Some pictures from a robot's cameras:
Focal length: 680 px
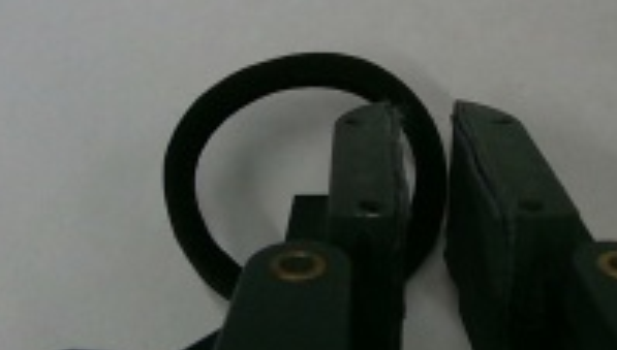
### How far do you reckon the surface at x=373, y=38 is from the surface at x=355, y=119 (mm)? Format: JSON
{"value_mm": 39}

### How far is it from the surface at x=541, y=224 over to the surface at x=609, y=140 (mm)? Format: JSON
{"value_mm": 48}

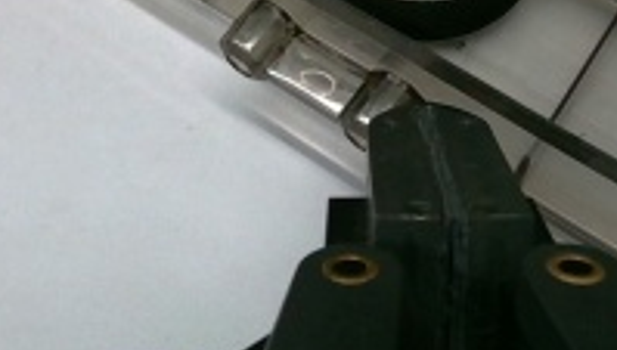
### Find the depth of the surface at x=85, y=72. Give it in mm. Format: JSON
{"value_mm": 135}

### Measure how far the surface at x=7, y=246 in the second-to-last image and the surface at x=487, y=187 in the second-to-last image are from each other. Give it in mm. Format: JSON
{"value_mm": 94}

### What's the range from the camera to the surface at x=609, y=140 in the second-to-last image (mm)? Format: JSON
{"value_mm": 109}

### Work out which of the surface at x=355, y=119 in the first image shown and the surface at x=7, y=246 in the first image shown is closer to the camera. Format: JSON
{"value": "surface at x=355, y=119 in the first image shown"}

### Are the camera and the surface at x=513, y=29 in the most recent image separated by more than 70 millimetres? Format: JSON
{"value": true}

